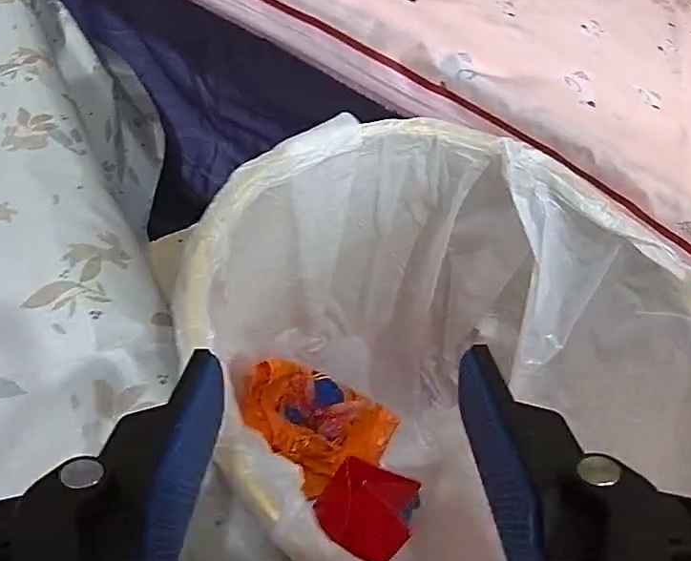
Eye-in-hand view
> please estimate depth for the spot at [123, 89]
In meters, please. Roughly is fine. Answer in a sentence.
The depth of the spot at [123, 89] is 0.52 m.
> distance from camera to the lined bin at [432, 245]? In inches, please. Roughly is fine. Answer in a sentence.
Measured from the camera, the lined bin at [432, 245] is 14 in away.
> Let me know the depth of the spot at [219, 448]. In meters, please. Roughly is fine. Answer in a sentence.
Looking through the camera, the spot at [219, 448] is about 0.18 m away.
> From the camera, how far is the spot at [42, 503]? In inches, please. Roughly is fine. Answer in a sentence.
The distance from the camera to the spot at [42, 503] is 3 in.
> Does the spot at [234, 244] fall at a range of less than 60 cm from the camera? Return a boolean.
True
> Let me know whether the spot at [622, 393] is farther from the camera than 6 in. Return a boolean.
True
